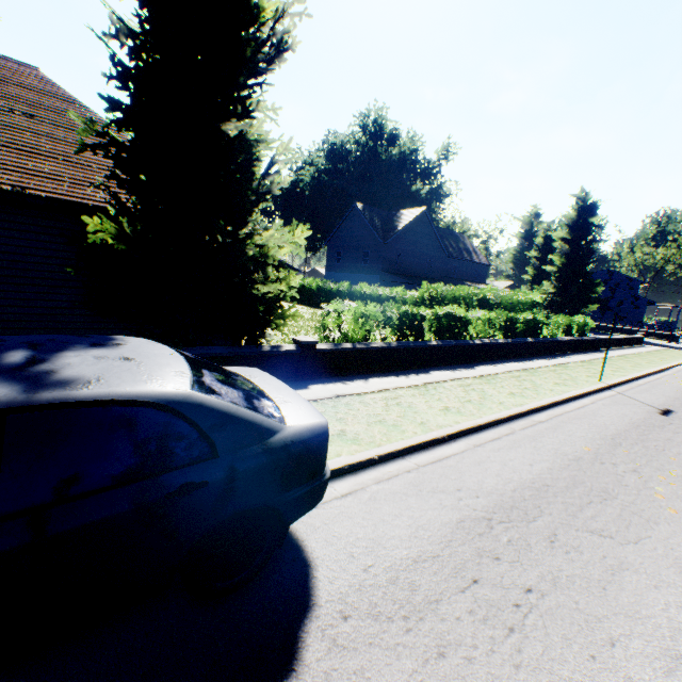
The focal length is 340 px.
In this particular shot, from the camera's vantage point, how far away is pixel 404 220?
36812 mm

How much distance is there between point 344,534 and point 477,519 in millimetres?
1497

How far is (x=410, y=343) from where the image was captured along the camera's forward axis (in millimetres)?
9922

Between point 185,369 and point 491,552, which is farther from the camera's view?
point 491,552

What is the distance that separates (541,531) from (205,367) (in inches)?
148

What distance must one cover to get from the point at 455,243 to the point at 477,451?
45097 mm

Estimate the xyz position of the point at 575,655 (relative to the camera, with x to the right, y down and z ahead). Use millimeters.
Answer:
(1604, 2150, 2328)

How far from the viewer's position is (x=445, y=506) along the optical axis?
3.82m

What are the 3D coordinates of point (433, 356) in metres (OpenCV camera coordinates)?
(2.87, 0.48, 10.62)

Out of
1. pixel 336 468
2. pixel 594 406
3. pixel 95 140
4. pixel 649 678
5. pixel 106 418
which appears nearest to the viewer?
pixel 106 418

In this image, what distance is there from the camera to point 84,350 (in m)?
2.38

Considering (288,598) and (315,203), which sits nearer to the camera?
(288,598)

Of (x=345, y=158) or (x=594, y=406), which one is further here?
(x=345, y=158)

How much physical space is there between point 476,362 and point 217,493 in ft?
36.5

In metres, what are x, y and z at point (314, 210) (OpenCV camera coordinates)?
(-3.87, -19.33, 50.50)

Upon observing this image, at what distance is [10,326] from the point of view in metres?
7.68

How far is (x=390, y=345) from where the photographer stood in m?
9.34

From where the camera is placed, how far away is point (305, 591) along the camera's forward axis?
8.52ft

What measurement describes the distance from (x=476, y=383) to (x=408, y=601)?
719 centimetres

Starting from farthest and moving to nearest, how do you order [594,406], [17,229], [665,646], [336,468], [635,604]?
1. [594,406]
2. [17,229]
3. [336,468]
4. [635,604]
5. [665,646]

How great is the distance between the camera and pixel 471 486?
4289 millimetres

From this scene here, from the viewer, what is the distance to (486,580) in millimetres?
2879

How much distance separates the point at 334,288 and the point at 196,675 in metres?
27.3
